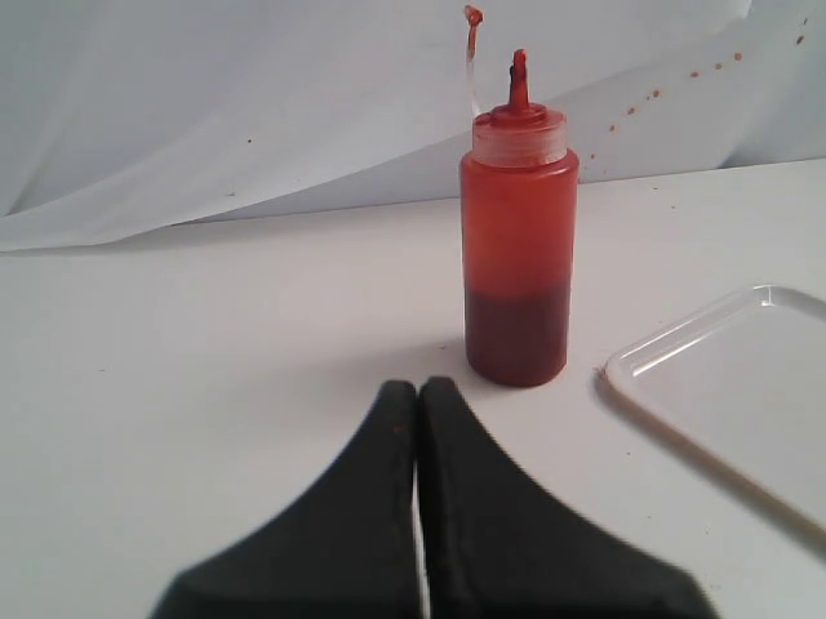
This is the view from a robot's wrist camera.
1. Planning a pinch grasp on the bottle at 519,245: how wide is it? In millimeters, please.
Just about 65 mm.
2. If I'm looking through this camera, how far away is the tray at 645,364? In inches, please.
The tray at 645,364 sits about 16 in away.
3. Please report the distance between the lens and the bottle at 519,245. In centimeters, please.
Looks like 36 cm.
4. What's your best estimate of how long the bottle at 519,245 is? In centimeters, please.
It comes to about 20 cm.
